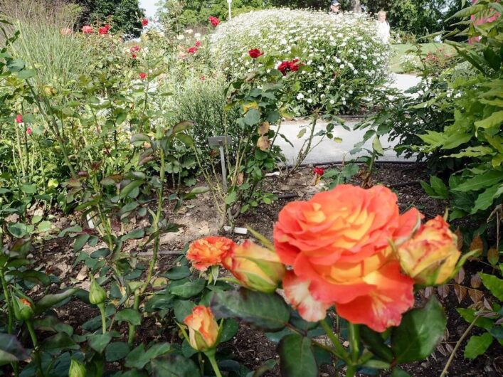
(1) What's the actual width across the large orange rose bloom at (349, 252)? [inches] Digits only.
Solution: 3.7
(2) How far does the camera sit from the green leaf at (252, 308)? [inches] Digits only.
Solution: 16.7
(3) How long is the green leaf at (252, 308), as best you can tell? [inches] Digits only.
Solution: 2.2
